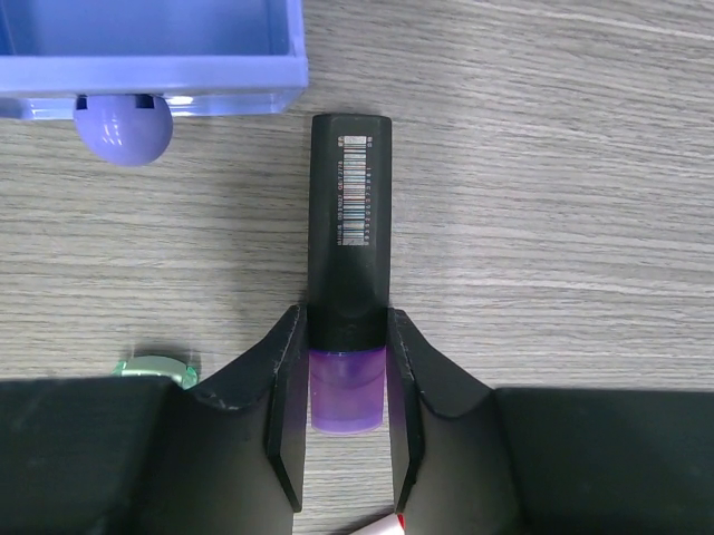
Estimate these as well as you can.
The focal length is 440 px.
1. Please tell me whether the blue bin or the purple-black marker is farther from the camera.
The purple-black marker.
2. Whats the length of the purple-black marker
Roughly is fine.
~0.10 meters.
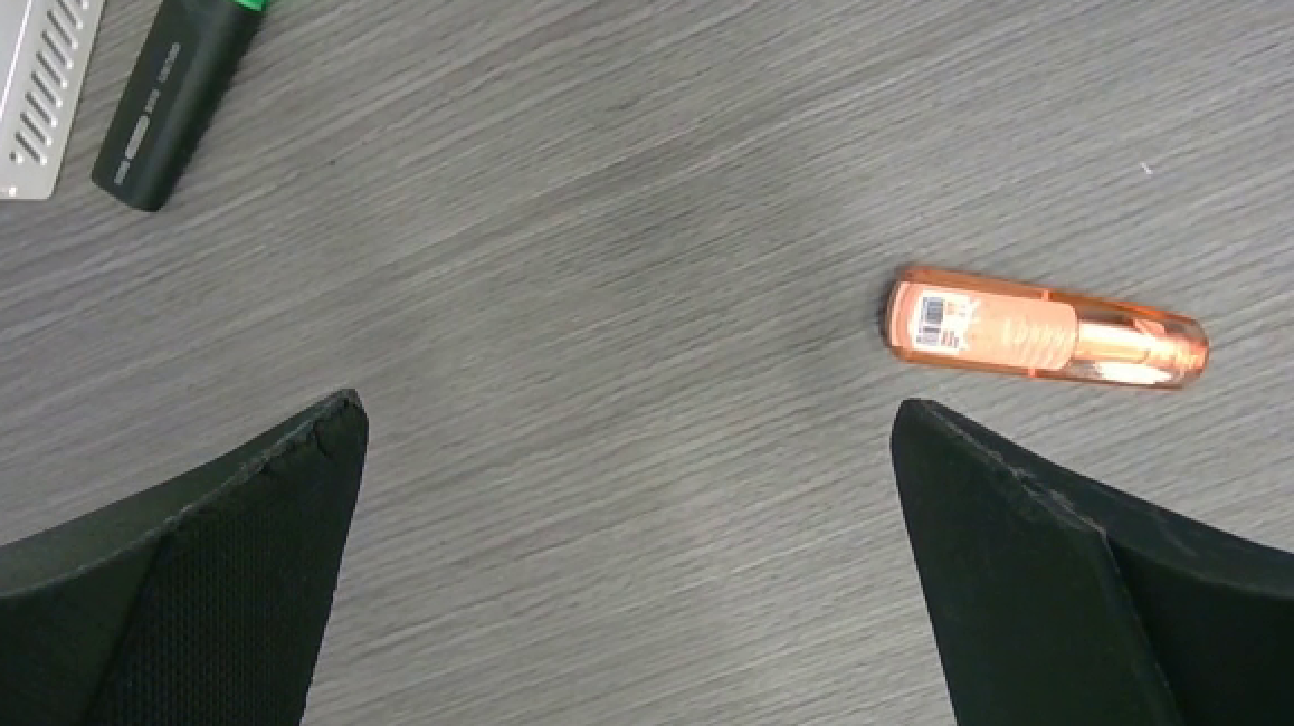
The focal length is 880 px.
3. Whats the length of the orange marker at column 950, row 318
Roughly is fine.
~0.09 meters.
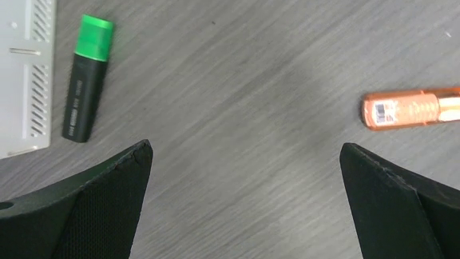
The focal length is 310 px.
4. Whats the length of the green-black marker
Roughly is fine.
~0.10 meters.
